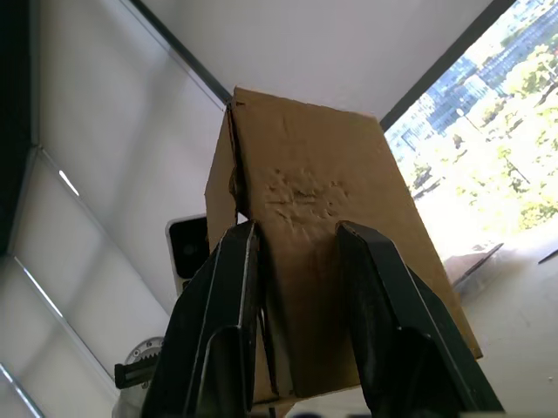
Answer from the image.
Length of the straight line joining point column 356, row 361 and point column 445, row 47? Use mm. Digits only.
797
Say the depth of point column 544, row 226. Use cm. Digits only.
52.6
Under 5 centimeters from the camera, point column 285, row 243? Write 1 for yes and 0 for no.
0
